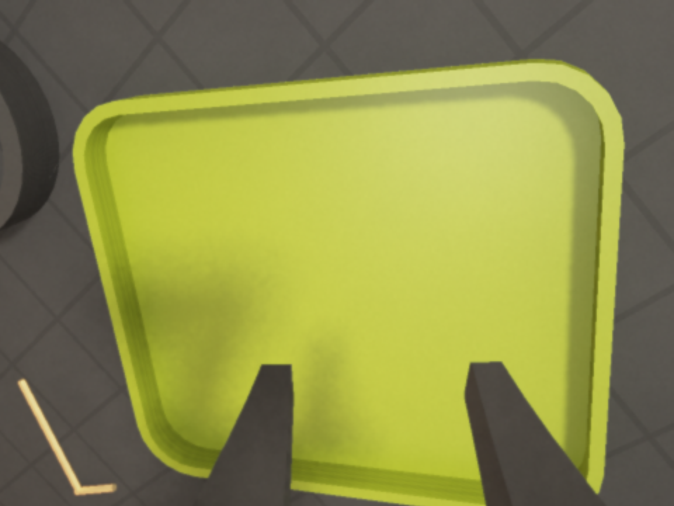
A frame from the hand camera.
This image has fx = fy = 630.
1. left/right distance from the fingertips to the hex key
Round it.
Left 16 cm
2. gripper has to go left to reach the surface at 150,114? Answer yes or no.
Yes
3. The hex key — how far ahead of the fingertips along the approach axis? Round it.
Approx. 13 cm
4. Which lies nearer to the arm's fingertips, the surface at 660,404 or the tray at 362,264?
The tray
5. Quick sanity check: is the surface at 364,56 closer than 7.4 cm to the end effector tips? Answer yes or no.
No
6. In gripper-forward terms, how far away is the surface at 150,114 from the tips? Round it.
Approx. 16 cm
